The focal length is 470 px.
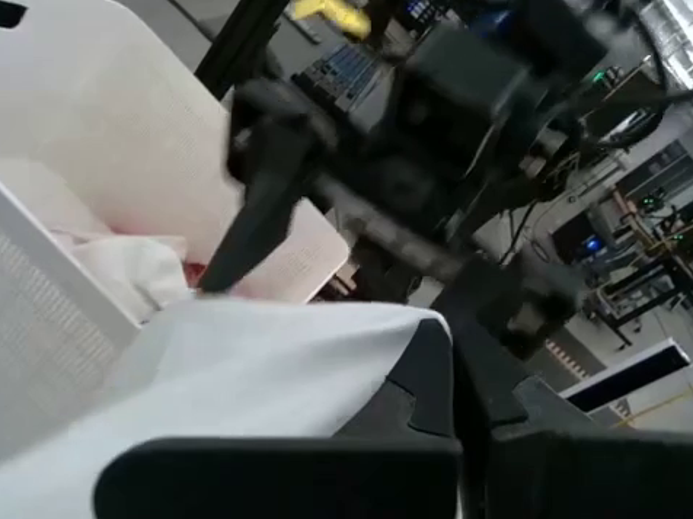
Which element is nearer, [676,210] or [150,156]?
[150,156]

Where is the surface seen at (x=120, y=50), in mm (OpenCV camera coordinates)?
(-241, -225, 528)

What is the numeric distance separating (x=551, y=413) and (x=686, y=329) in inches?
227.67

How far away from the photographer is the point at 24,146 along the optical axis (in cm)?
54.9

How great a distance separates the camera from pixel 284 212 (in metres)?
0.209

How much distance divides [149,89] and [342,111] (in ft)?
1.756

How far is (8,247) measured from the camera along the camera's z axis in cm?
27.7

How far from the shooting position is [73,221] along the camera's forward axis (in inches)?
22.59

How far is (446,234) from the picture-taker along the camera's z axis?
0.220 m

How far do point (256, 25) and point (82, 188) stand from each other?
0.938 ft

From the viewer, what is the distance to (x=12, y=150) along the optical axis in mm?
543

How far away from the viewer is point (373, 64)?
4.362 feet

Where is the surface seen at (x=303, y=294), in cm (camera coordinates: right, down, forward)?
(-4.6, 3.9, 53.1)

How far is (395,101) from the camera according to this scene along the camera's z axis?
205mm

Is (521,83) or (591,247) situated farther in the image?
(591,247)

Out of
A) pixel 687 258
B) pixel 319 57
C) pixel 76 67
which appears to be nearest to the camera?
pixel 76 67

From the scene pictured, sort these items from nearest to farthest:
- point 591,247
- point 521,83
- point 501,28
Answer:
point 521,83 < point 501,28 < point 591,247

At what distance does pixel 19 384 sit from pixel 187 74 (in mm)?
350

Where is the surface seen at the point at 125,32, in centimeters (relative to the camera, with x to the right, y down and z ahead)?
(-23.1, -24.0, 51.9)

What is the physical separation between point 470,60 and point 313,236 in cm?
36.3

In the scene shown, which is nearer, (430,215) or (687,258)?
(430,215)

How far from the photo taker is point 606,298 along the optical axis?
4.446 metres

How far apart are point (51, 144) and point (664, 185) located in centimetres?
549.5
